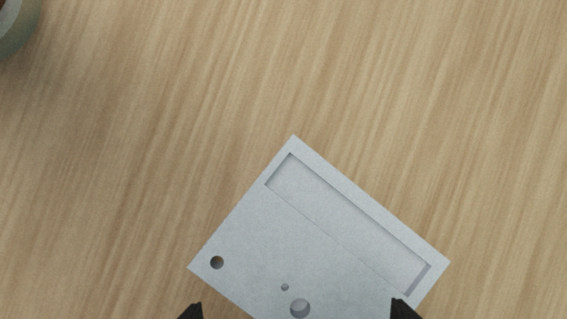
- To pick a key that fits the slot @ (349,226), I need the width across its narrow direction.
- 1.1 inches
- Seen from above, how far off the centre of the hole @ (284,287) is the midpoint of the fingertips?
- 0.8 inches
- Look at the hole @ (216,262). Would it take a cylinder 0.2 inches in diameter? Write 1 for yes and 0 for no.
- 1
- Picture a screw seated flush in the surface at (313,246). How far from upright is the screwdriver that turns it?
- 0 deg
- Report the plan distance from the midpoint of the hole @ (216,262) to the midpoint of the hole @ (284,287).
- 1.9 inches
